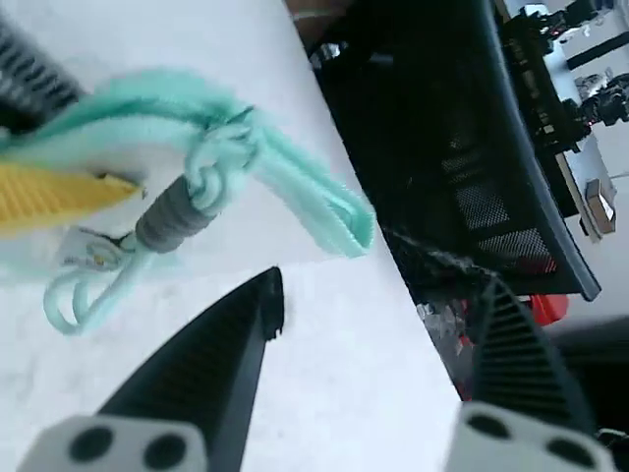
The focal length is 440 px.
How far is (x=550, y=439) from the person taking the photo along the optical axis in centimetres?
8.4

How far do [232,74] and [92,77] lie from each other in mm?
146

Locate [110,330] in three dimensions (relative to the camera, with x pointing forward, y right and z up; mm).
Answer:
(309, -149, -65)

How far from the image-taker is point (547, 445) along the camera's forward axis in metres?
0.08

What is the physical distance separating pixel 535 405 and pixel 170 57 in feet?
1.38

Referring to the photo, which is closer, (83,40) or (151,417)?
(151,417)

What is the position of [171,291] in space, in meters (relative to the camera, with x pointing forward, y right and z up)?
(0.349, -0.121, -0.043)

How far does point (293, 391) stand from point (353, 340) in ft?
0.32

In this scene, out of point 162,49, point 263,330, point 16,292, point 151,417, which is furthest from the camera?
point 162,49

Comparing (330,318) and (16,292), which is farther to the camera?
(330,318)

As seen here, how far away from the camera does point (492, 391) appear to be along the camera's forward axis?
9.9 cm

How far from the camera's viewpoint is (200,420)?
0.279 ft

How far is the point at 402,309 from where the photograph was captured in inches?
21.60

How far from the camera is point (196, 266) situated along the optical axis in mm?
371

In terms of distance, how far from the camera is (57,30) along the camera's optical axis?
1.121 ft

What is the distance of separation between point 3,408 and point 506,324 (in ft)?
0.92

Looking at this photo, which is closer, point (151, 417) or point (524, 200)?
point (151, 417)

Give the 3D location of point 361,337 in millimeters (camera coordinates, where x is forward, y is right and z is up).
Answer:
(481, 39, -110)

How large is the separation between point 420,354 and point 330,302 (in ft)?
0.51

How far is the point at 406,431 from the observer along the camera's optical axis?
19.07 inches

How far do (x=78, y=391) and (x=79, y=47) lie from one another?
0.26 meters

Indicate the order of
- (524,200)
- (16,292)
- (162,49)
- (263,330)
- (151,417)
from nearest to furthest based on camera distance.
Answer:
1. (151,417)
2. (263,330)
3. (16,292)
4. (162,49)
5. (524,200)

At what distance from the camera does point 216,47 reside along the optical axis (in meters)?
0.46
